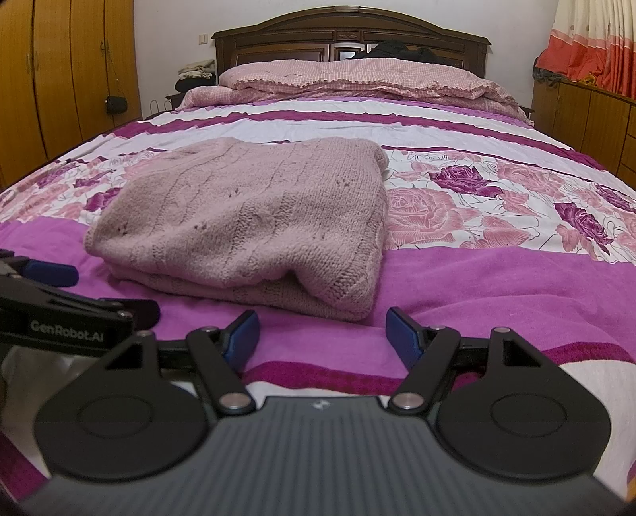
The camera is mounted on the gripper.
spatial distance the point at (493, 194) to the point at (443, 124) (cm)	48.8
spatial distance the point at (410, 99) to the point at (258, 237) (cm)	120.9
spatial distance the point at (305, 15) to the point at (281, 354) (cm)	236.7
proximity winner the point at (258, 237) vs the point at (410, 99)	point at (258, 237)
the point at (566, 265) depth (from camera) (cm)	17.6
lens-to-point at (281, 354) distance (cm)	14.1
greater camera distance (the point at (305, 15), the point at (493, 194))	point at (305, 15)
